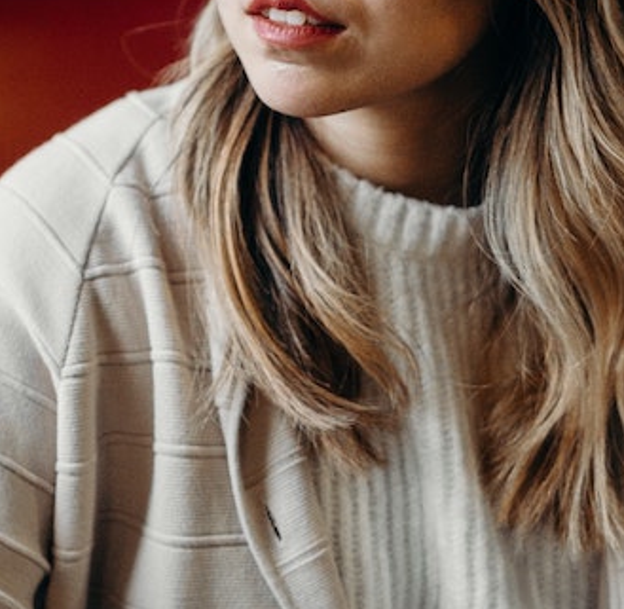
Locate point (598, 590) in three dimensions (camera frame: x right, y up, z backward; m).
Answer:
(0.18, -0.18, -1.26)

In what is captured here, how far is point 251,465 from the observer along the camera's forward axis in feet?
3.93

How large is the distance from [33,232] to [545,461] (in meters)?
0.34

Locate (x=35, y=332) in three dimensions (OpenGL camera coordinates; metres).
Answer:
(-0.16, -0.02, -1.16)

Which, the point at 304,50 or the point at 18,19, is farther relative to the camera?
the point at 18,19

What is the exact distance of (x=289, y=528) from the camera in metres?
1.19

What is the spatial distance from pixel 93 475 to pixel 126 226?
156 mm

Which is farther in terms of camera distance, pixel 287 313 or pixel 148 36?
pixel 148 36

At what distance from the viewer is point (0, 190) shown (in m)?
1.22

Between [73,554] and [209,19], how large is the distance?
0.37 m

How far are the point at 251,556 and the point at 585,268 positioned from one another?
10.7 inches

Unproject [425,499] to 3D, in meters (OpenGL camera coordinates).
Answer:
(0.07, -0.12, -1.23)

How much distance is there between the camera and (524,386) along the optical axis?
4.10 ft

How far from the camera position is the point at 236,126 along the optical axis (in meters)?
1.23

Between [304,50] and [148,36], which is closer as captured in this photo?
[304,50]

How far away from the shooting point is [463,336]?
126 centimetres

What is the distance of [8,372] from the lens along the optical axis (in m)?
1.15

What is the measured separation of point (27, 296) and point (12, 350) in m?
0.03

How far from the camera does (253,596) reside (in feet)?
3.95

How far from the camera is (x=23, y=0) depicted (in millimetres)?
1461

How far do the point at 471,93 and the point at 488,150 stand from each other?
4cm
